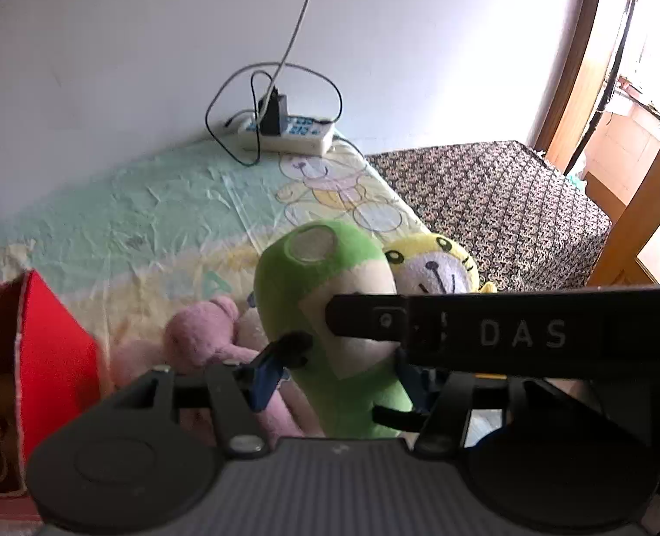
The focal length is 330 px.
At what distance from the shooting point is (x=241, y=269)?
36.1 centimetres

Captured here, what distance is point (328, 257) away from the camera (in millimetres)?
134

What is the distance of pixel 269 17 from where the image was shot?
17.03 inches

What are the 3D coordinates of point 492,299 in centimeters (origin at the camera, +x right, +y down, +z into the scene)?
(3.4, 0.7, 6.2)

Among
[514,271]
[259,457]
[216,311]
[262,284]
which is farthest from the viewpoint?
[514,271]

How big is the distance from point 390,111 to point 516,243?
0.417 m

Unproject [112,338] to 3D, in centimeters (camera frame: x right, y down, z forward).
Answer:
(-23.9, 7.6, 29.0)

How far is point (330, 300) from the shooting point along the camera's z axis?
0.124 metres

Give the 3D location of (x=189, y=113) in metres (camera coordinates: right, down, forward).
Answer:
(-0.261, -0.283, 0.506)

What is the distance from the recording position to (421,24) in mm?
542

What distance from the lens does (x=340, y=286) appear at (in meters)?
0.129

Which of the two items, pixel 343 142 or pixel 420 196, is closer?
pixel 343 142

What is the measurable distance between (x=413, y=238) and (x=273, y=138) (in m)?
0.331

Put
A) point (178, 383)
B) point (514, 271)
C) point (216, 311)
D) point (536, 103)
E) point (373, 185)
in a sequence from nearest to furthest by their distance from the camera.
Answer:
point (178, 383) < point (216, 311) < point (373, 185) < point (514, 271) < point (536, 103)

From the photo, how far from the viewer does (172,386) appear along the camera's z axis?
0.272 feet

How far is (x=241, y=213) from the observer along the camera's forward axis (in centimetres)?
42.4

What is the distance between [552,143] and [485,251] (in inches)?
31.47

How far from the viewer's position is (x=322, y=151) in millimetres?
514

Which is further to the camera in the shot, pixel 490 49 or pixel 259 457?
pixel 490 49

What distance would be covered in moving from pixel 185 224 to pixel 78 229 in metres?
0.206

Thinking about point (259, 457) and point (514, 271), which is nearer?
point (259, 457)

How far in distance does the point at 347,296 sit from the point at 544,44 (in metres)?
1.137

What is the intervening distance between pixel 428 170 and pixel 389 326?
0.727m
